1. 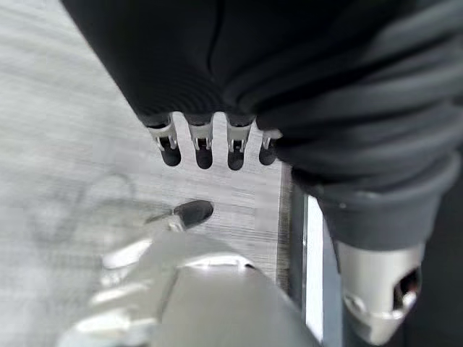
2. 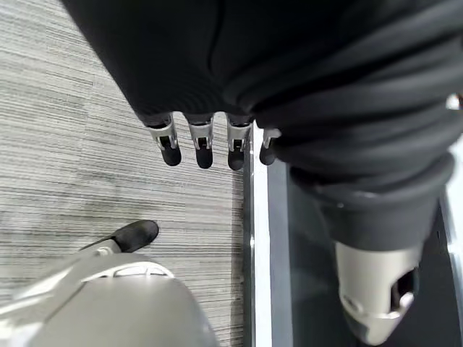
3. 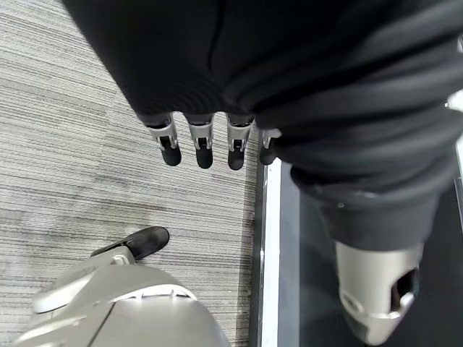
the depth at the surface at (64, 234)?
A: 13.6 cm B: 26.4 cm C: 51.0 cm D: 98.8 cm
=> C
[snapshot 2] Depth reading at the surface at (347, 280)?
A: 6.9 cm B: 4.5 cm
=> A
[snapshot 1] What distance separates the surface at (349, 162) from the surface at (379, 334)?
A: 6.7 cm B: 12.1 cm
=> A
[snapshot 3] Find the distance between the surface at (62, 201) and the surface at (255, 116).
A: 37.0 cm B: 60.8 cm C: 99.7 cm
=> B
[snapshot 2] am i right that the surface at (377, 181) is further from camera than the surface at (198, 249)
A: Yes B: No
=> B
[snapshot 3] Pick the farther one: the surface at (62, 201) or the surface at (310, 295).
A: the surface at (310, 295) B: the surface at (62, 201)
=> A
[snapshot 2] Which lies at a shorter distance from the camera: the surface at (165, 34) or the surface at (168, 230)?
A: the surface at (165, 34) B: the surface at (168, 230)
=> A
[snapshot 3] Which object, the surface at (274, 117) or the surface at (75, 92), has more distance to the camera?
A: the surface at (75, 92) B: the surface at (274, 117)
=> A
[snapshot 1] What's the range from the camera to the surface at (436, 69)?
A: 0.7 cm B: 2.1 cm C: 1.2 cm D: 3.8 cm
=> D
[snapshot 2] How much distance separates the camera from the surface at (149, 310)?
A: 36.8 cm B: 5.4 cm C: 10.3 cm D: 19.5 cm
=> C
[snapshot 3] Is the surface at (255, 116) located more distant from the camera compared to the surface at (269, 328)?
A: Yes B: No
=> B
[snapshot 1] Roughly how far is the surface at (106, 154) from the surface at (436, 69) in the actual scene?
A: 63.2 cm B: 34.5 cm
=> A
